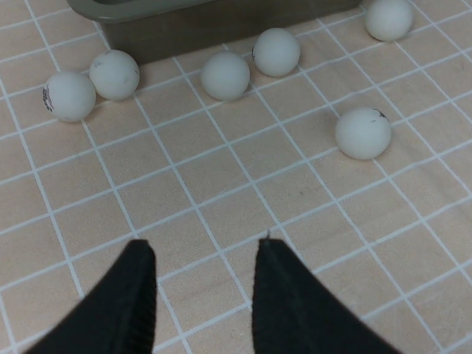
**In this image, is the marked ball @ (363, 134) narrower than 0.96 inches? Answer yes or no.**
No.

